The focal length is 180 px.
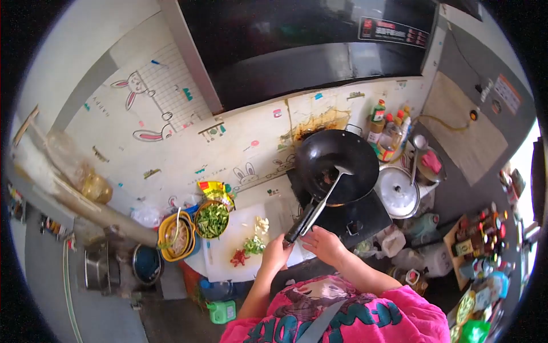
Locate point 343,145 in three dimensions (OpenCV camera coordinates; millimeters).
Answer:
(267, -143, 660)

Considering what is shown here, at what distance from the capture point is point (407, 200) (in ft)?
2.273

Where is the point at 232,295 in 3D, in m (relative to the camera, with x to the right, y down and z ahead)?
(-0.290, 0.748, 0.954)

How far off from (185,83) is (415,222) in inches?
60.60

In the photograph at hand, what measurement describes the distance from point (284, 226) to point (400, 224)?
0.985 meters

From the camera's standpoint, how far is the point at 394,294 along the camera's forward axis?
23.8cm

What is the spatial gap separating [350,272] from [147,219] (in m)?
0.866

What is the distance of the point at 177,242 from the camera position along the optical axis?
724 millimetres

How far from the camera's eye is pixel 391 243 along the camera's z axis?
3.539 ft

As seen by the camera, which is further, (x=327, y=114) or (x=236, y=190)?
(x=236, y=190)

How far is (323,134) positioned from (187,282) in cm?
146.4

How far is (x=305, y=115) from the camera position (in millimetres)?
630

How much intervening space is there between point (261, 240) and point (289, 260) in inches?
5.92

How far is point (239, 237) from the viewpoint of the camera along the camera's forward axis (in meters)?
0.755

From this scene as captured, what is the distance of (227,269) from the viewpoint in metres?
0.690

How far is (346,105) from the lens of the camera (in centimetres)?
64.0

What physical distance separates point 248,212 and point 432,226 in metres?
1.279

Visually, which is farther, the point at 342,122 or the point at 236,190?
the point at 236,190

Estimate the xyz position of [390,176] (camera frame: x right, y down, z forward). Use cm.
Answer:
(57.7, -2.5, 75.8)

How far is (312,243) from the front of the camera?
46.4 cm
